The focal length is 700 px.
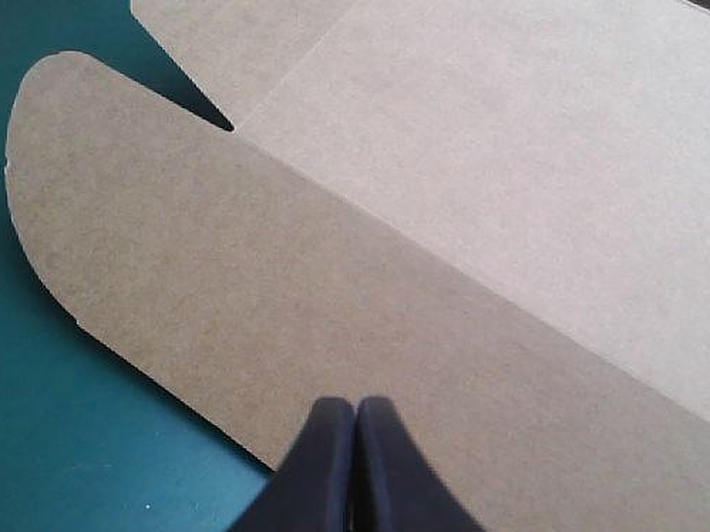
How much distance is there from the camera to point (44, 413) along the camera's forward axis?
0.263 metres

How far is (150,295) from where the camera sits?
0.290 m

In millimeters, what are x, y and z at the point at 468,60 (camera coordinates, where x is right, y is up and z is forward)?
(52, 94, 321)

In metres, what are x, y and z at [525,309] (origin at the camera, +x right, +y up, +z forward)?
(0.065, -0.017, 0.269)

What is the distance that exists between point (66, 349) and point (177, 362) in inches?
1.75

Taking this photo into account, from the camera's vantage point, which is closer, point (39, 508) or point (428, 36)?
point (39, 508)

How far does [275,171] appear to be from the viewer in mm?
295

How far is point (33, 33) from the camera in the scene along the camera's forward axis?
1.297 ft

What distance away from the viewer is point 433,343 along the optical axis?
26.4 cm

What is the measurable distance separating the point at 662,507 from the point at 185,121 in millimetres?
235

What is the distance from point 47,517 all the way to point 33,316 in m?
0.084

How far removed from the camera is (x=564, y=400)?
252 mm

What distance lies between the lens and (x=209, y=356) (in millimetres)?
280

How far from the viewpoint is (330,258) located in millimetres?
281

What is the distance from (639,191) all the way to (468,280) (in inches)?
3.23

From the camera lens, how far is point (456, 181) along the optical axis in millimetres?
294

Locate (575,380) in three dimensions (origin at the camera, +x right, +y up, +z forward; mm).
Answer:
(79, -41, 255)

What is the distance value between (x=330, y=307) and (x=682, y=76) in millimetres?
187

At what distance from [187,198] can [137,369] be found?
0.073 m

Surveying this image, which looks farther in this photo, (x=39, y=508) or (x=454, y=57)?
(x=454, y=57)
